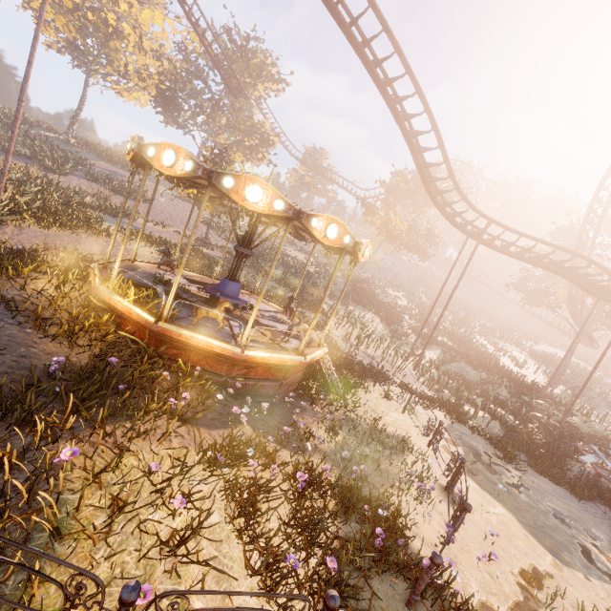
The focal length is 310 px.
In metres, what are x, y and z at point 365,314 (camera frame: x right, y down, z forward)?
(5.46, 0.83, 27.94)

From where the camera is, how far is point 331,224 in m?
7.27

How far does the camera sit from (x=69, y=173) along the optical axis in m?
24.2

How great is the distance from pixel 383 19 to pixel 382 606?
17.4 metres

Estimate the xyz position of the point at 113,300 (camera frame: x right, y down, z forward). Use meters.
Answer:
(-4.60, -0.13, 7.30)

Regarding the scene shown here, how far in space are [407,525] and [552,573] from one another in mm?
3822

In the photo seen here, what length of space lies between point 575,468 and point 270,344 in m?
15.5

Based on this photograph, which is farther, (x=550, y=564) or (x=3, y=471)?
(x=550, y=564)

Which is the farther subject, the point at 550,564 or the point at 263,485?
the point at 550,564

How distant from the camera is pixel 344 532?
17.3 feet

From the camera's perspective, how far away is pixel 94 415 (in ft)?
15.7

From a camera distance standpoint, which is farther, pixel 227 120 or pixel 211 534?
pixel 227 120

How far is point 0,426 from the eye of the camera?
410 centimetres

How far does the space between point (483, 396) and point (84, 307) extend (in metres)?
22.3

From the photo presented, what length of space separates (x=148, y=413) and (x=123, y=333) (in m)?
2.98

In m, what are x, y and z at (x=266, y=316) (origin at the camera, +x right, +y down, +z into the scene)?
(-1.53, 0.43, 12.07)

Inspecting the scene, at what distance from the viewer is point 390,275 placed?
1807 inches

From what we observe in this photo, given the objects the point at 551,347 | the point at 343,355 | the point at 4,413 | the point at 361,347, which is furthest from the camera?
the point at 551,347

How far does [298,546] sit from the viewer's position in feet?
14.7

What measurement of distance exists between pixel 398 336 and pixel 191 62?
3767 centimetres

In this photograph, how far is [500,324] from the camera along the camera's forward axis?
4900 cm

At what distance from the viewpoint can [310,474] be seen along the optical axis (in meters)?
6.05

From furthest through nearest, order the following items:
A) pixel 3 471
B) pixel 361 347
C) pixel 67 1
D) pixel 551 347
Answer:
pixel 551 347
pixel 67 1
pixel 361 347
pixel 3 471
